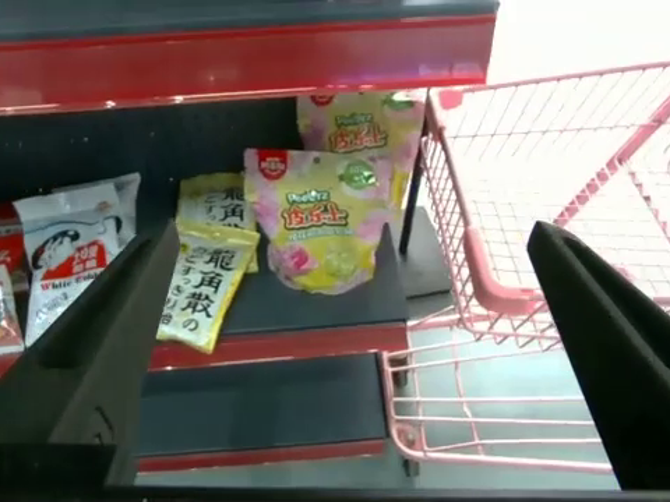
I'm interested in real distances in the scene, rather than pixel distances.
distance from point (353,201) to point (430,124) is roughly 0.142 metres
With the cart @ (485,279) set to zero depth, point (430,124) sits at 0.159 metres.
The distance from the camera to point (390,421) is 0.927 metres.
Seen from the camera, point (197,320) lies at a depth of 0.589 metres.
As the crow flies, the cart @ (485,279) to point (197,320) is 0.363 metres.
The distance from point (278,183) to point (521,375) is 0.779 metres.
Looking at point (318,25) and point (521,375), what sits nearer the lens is point (318,25).
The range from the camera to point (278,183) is 0.544 metres.
